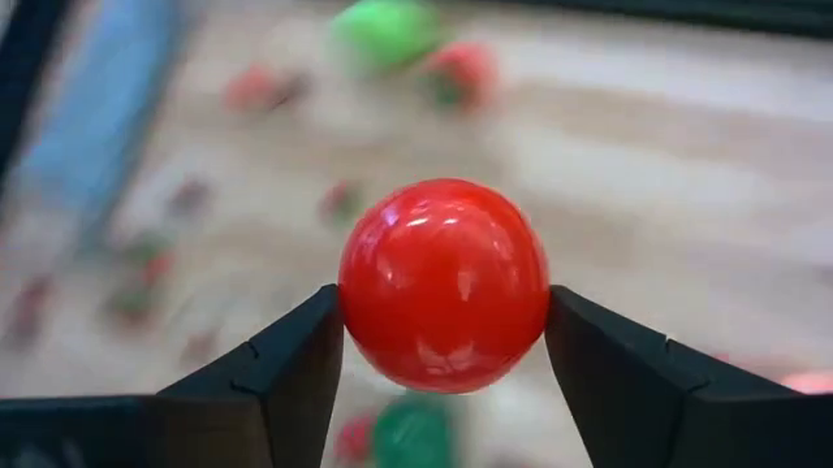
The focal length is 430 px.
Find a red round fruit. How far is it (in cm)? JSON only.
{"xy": [444, 280], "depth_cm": 9.2}
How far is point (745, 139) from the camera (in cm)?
27.6
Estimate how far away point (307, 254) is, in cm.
35.1
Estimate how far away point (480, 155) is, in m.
0.32
